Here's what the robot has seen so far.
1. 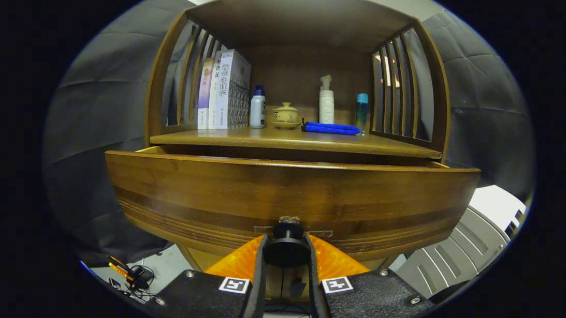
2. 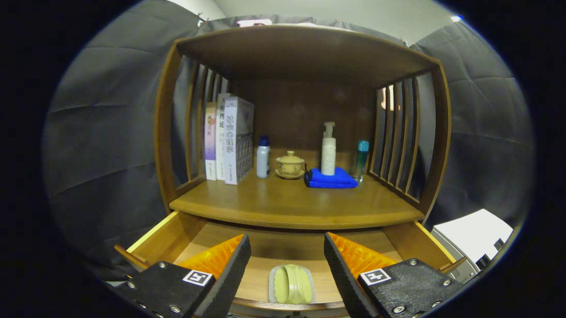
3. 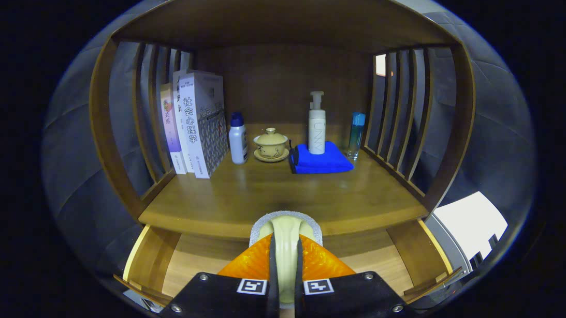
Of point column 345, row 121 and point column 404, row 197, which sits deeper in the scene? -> Point column 345, row 121 is deeper.
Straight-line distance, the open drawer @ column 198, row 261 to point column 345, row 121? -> About 57.1 cm.
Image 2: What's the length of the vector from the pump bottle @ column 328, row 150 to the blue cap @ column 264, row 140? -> They're about 19.4 cm apart.
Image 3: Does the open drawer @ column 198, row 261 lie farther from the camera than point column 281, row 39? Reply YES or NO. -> NO
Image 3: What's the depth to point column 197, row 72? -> That's 25.3 cm.
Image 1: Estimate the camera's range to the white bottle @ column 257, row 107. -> Around 42.9 cm.
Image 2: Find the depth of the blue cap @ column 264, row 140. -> Roughly 46.8 cm.
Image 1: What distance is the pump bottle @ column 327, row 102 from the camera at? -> Roughly 45.6 cm from the viewpoint.
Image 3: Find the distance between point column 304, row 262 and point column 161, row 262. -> roughly 31.0 cm
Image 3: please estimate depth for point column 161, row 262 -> Point column 161, row 262 sits about 19.5 cm away.
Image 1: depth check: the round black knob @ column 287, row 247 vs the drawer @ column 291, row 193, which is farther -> The drawer is more distant.
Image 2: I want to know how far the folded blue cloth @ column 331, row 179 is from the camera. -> Somewhere near 44.1 cm.
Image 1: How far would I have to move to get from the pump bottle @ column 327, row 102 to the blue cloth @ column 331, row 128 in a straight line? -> Roughly 12.5 cm in a straight line.
